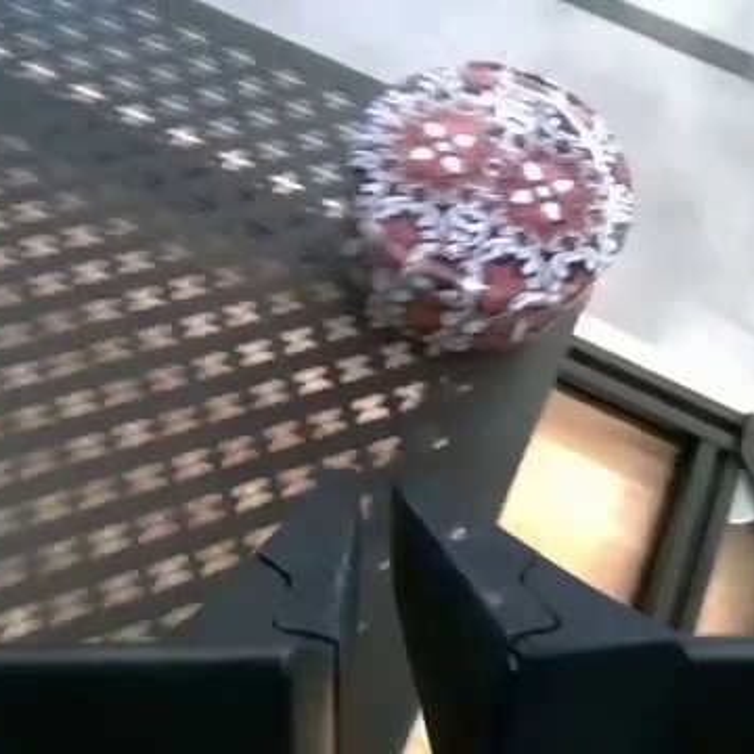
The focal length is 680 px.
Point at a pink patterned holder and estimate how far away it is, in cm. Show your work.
Position in the image: (484, 158)
Edges: (352, 207), (631, 207)
Size in pixels = 631 - 352 = 279 px
Actual size ~ 6.0 cm
Distance = focal length * actual size / size in pixels = 680 * 6.0 / 279 = 14.6 cm
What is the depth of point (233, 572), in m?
0.152
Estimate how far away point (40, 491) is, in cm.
15.6
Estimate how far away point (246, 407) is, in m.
0.165
